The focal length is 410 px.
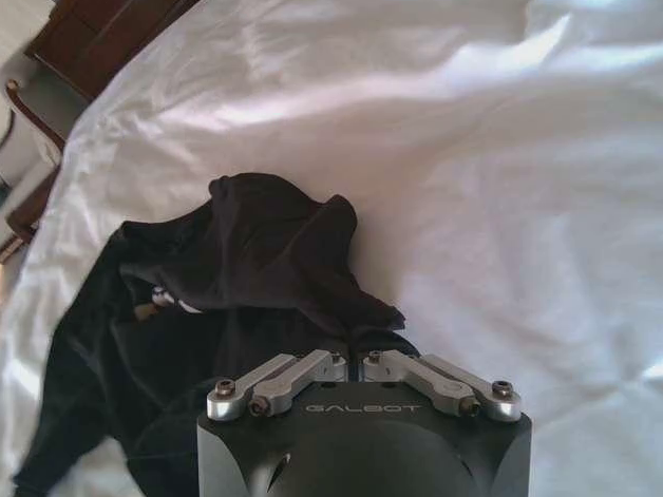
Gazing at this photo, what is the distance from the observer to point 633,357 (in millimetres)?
204

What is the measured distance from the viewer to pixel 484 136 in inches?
12.62

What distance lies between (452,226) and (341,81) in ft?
0.82

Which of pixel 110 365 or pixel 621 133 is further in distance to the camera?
pixel 110 365

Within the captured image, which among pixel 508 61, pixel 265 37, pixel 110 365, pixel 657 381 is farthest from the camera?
pixel 265 37

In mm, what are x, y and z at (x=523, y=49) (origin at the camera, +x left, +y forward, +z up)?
(-152, 328, 159)

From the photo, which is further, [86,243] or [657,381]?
[86,243]

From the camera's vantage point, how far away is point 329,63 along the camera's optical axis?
19.21 inches

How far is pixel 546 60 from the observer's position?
0.32m

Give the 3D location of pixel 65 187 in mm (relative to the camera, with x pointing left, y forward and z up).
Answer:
(708, 1088, 164)

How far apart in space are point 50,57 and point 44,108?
0.31 m

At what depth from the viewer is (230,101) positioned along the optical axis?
0.62m

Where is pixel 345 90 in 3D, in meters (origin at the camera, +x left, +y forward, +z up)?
(-0.015, 0.457, 0.175)

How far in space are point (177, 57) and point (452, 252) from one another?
95.8 cm

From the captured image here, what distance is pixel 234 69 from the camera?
689 millimetres

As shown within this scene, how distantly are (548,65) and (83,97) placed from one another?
3158mm

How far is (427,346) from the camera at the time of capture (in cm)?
26.2

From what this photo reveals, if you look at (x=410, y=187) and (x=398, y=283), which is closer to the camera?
(x=398, y=283)

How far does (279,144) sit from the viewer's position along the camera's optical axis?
1.661ft

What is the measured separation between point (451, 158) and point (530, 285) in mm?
128

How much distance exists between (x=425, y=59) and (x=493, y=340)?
0.911 feet

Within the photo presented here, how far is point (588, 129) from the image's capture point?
0.27 metres

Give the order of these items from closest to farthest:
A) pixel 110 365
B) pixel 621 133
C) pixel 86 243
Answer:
pixel 621 133, pixel 110 365, pixel 86 243
